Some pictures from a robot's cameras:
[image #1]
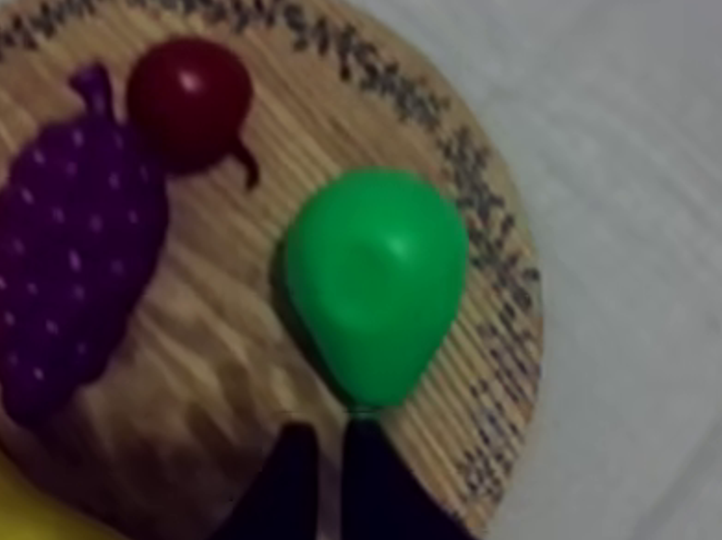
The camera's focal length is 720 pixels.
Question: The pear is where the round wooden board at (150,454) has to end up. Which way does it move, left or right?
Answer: right

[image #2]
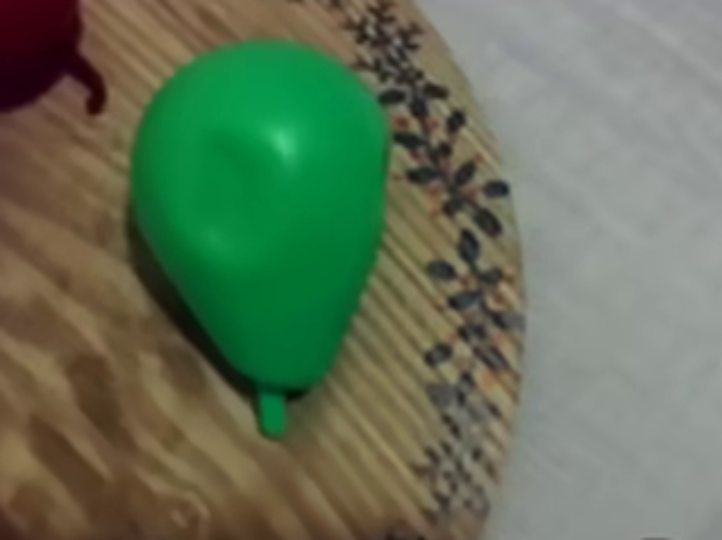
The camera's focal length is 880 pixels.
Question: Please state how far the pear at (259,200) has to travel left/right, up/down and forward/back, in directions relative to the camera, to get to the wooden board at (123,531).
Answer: 4.2 centimetres left, 8.3 centimetres down and 4.6 centimetres forward

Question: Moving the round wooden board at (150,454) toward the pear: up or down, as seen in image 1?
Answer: up

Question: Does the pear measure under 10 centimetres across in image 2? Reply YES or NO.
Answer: YES

